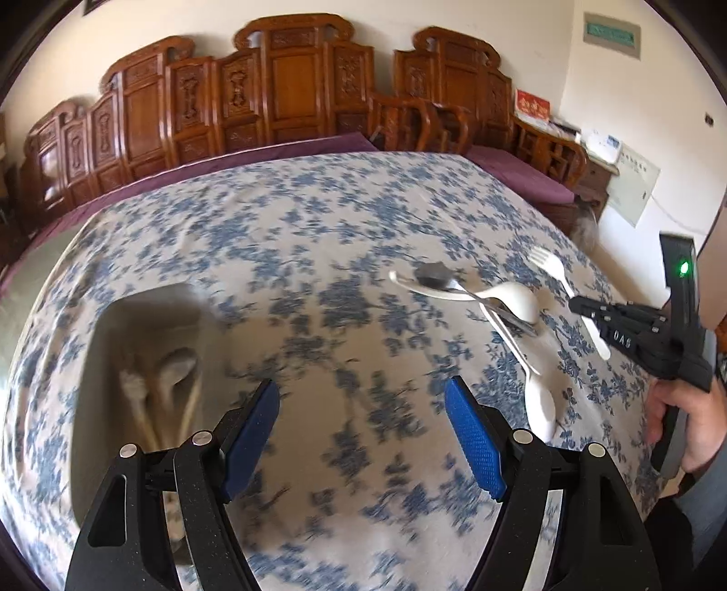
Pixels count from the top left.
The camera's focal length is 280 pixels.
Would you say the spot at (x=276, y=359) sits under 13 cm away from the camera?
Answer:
No.
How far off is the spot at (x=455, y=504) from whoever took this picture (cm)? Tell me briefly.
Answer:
Relative to the camera, the spot at (x=455, y=504) sits at a depth of 14.8 cm.
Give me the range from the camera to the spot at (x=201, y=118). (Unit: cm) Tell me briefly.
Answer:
The range from the camera to the spot at (x=201, y=118) is 83.3 cm.
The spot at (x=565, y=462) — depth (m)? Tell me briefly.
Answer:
The distance from the camera to the spot at (x=565, y=462) is 0.062 m.
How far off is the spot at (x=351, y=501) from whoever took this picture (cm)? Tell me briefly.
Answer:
The depth of the spot at (x=351, y=501) is 15.0 cm.
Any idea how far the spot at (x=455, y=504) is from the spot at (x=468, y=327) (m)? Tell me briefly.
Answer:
The estimated distance from the spot at (x=468, y=327) to the spot at (x=455, y=504) is 0.160 m.
